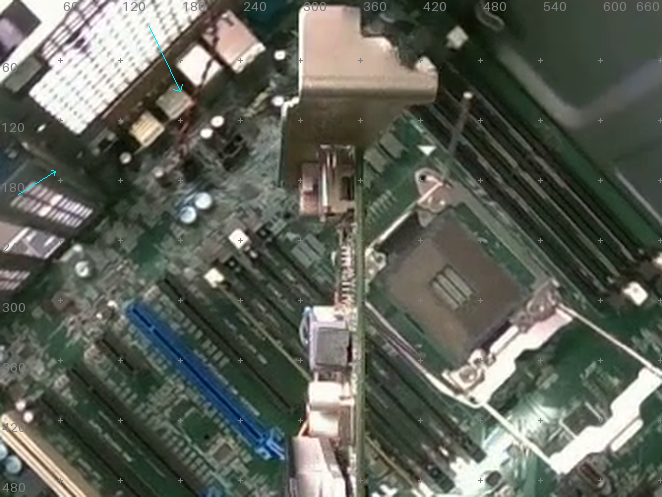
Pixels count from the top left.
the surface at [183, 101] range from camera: 32.6 cm
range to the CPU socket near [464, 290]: 34.4 cm
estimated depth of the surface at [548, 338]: 33.3 cm
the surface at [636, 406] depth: 29.4 cm
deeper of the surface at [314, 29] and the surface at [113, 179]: the surface at [113, 179]
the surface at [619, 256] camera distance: 34.7 cm
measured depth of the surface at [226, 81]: 33.1 cm
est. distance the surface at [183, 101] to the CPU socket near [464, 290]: 15.9 cm
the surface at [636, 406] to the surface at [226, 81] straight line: 22.8 cm
